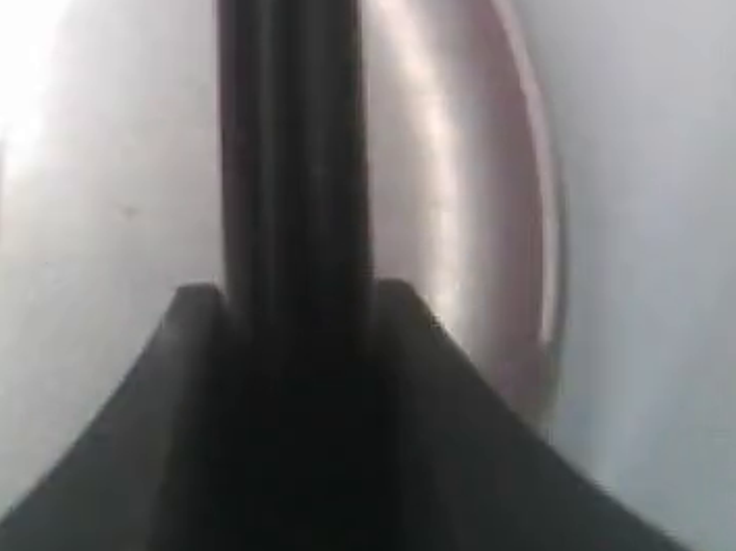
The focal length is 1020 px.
What distance is the spot at pixel column 154, row 400 from the camera at?
A) 0.194 m
B) 0.097 m
=> B
From this vantage point, how far off is the spot at pixel column 448, row 452?
A) 0.037 m
B) 0.024 m
C) 0.087 m
D) 0.056 m
=> C
For the spot at pixel column 117, row 502 and the spot at pixel column 254, row 533, which is farther from the camera?
A) the spot at pixel column 117, row 502
B) the spot at pixel column 254, row 533
=> B
is the camera less than 0.06 m away from the spot at pixel column 458, row 435
A) No
B) Yes
=> A
For the log: distance between the spot at pixel column 448, row 452 and the spot at pixel column 254, row 533?
A) 0.031 m
B) 0.049 m
=> A
